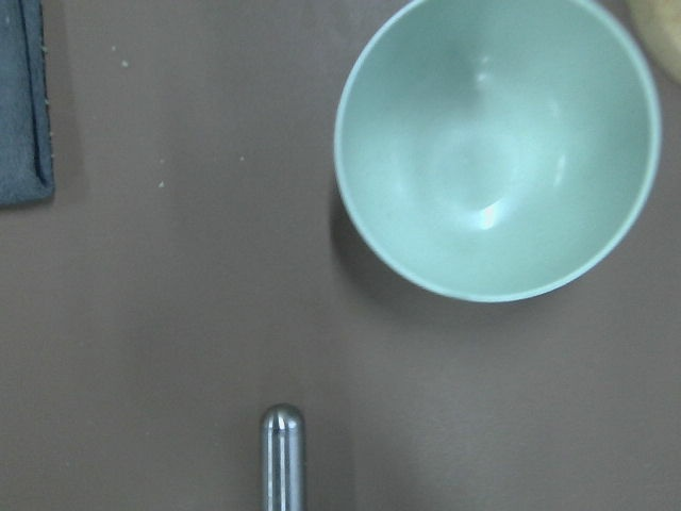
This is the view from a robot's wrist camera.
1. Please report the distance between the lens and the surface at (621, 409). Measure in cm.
26.8 centimeters.
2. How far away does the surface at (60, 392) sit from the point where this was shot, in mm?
The camera is 283 millimeters from the surface at (60, 392).
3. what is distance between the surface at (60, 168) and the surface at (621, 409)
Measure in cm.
Roughly 33.8 centimeters in a straight line.
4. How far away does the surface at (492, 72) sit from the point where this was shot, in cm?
Approximately 25.2 centimeters.
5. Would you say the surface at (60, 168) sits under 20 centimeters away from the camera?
No.
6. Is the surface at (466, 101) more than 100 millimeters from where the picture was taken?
Yes.
